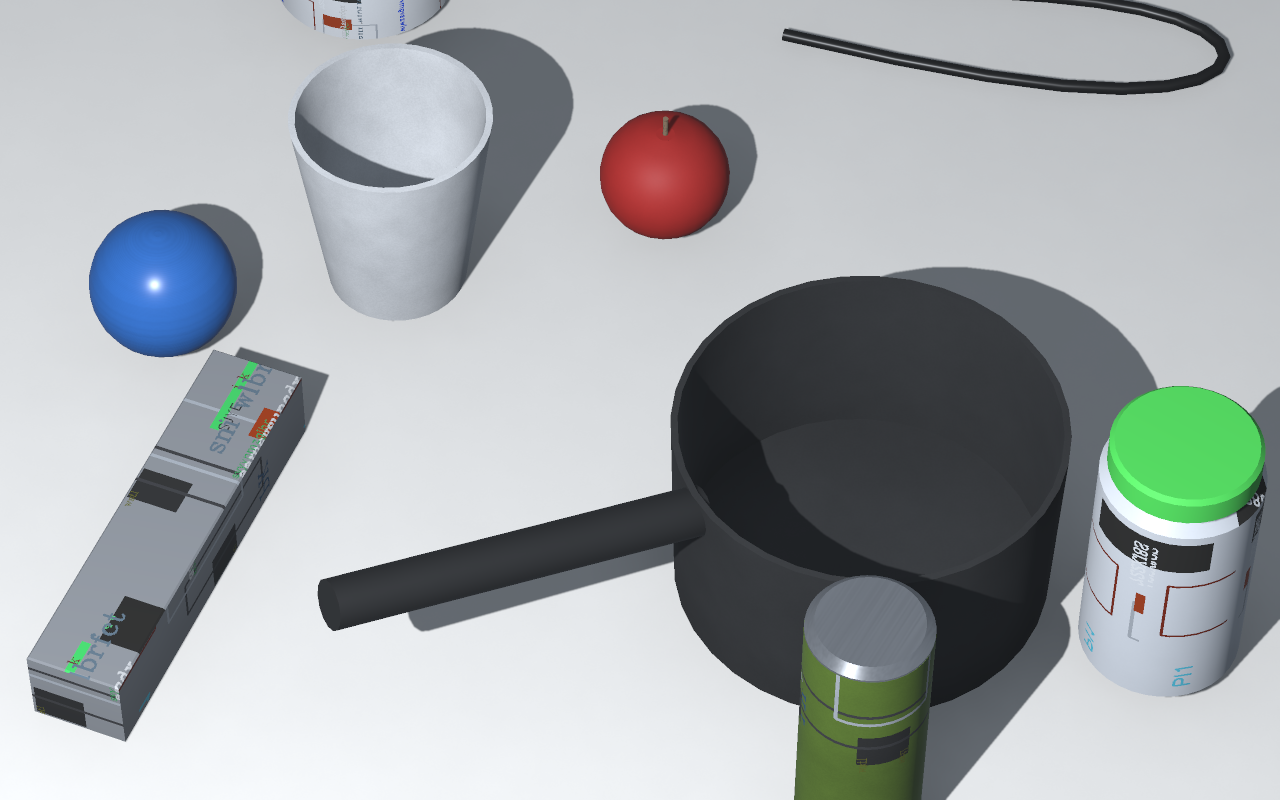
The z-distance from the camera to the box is seven feet.
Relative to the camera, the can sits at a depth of six feet.
